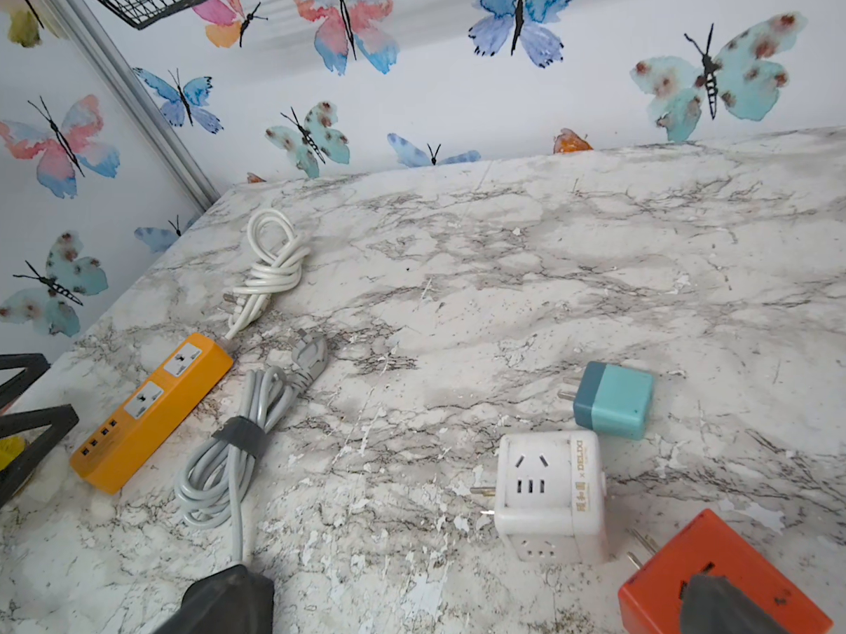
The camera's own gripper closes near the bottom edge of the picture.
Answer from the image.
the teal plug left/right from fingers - Right: 10.5 cm
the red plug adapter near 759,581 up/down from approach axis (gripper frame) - Down: 8.6 cm
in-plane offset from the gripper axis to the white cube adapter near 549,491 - Right: 5.1 cm, down: 9.4 cm
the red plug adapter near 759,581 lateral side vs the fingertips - Right
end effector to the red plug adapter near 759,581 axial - 7.5 cm
